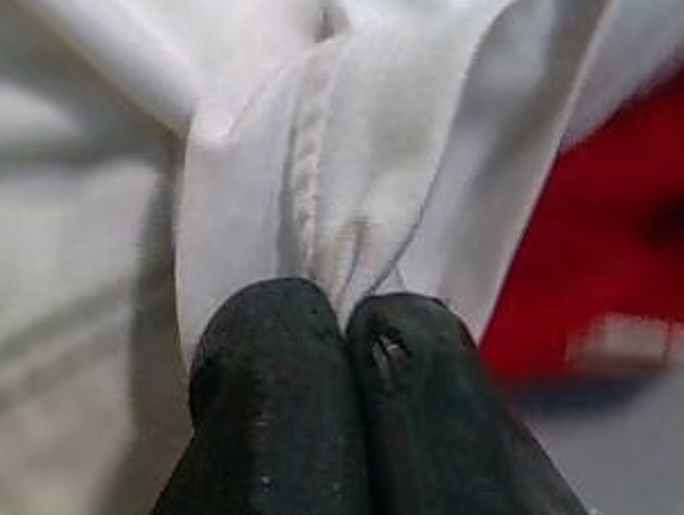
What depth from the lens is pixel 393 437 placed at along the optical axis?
7.0 cm

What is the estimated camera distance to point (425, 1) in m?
0.146

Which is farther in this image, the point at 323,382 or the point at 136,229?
the point at 136,229

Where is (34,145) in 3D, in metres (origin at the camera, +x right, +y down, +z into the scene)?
(-0.042, -0.015, 0.122)

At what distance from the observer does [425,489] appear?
64 mm

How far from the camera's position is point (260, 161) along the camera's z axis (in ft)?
0.358

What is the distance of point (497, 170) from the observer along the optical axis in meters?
0.140

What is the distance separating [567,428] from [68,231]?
88 millimetres

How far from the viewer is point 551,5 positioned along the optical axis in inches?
5.44

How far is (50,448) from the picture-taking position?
11.6 cm

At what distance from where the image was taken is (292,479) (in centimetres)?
6.4

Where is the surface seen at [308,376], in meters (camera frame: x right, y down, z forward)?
(-0.003, 0.010, 0.074)

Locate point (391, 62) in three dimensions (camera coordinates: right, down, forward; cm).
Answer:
(0.6, -2.4, 11.6)

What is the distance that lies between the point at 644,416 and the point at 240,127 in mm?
89

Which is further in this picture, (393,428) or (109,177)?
(109,177)

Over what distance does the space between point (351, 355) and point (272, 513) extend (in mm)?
23

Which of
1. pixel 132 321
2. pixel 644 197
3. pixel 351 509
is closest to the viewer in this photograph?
pixel 351 509

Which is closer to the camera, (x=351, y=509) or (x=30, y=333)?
(x=351, y=509)

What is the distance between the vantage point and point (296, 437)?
0.067m

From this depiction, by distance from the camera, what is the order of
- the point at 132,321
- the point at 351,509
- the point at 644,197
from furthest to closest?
the point at 644,197, the point at 132,321, the point at 351,509

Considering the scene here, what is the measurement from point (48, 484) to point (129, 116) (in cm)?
4.9
